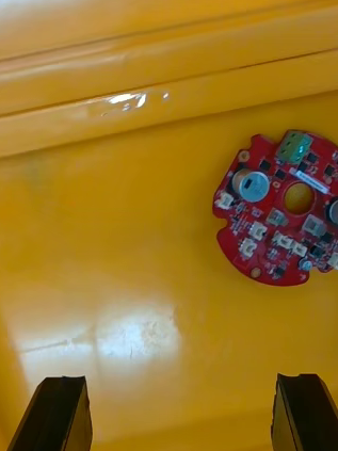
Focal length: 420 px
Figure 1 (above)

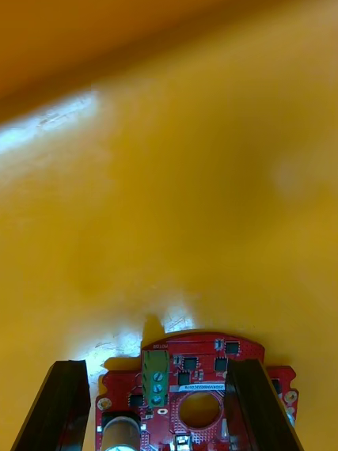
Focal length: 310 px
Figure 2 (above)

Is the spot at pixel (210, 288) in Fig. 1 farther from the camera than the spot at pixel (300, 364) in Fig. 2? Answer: yes
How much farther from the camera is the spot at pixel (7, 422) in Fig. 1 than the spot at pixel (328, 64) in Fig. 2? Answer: 19.9 cm
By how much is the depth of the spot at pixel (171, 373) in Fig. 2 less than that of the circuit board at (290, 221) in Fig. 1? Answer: 10.5 cm
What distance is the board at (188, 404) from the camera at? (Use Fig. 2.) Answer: 14.1 cm
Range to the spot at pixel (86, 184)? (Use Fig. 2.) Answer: 10.8 cm
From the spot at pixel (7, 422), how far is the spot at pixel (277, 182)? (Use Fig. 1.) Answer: 24.6 cm
